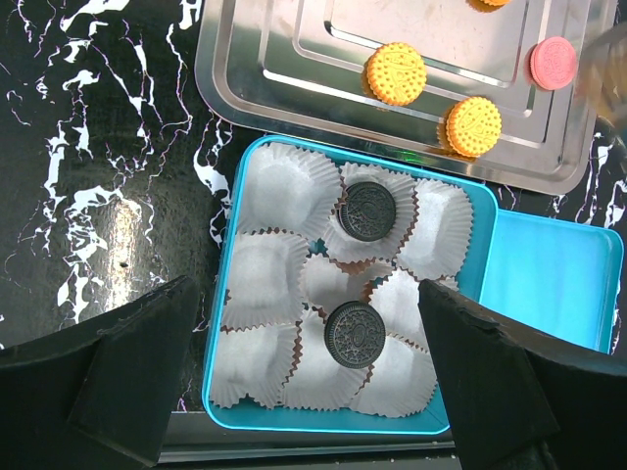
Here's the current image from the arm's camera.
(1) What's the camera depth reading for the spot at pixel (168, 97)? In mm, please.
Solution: Around 263 mm.
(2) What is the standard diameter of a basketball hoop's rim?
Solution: 18 inches (about 46 cm)
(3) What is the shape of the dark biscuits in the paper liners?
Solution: Round
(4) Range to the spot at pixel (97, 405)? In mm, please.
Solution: Around 79 mm.
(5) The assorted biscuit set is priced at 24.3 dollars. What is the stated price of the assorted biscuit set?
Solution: The stated price of the assorted biscuit set is 24.3 dollars.
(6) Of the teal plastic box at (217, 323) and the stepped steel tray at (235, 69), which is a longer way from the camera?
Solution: The stepped steel tray.
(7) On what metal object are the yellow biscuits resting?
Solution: Tray
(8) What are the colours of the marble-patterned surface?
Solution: Black with white veins
